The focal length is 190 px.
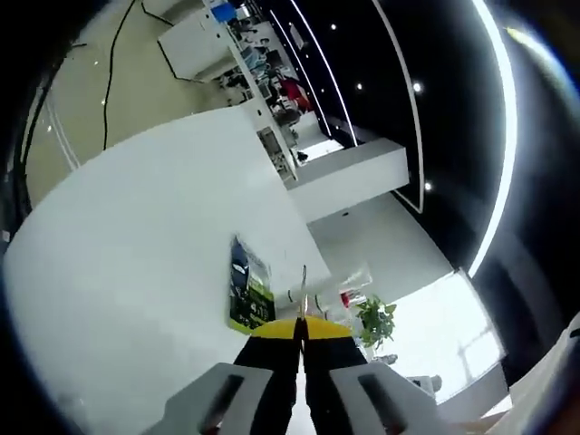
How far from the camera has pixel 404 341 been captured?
1942mm

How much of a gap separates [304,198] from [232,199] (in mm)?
2569

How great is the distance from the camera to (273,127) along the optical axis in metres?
2.10

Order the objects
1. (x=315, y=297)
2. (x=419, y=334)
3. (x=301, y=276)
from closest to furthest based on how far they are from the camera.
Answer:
(x=315, y=297), (x=301, y=276), (x=419, y=334)

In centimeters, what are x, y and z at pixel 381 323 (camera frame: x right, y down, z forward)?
(51.4, 58.4, 101.7)

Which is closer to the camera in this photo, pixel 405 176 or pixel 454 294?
pixel 454 294

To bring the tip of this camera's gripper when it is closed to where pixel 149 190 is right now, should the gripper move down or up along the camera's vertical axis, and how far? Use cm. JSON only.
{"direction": "up", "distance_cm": 9.0}

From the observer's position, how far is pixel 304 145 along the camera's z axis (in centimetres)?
514.5

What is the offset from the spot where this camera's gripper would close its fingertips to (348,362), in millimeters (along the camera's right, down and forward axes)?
(23, 4, -61)

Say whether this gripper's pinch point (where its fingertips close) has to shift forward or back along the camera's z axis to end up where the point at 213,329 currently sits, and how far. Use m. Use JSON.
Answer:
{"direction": "forward", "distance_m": 0.043}

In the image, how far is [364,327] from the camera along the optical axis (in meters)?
1.04

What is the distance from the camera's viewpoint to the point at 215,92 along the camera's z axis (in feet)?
8.21

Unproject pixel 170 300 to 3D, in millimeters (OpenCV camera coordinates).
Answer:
(-113, 62, 133)

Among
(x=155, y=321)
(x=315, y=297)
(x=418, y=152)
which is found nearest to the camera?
(x=155, y=321)

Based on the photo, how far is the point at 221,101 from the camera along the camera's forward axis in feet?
8.84

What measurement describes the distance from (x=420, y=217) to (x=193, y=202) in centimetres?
376.9

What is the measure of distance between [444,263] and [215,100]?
457.9 centimetres

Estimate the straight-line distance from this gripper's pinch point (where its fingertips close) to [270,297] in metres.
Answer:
0.22

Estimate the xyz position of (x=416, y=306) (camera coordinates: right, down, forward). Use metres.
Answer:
(1.669, 1.095, 2.186)

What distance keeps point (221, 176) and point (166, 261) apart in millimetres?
226

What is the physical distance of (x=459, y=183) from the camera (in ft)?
5.99

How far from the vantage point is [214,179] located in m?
0.30

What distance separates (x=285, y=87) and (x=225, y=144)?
14.874ft

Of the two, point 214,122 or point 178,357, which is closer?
point 178,357

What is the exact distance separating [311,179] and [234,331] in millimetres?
2700

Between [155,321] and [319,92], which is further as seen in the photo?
[319,92]

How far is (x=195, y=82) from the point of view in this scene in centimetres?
182.5
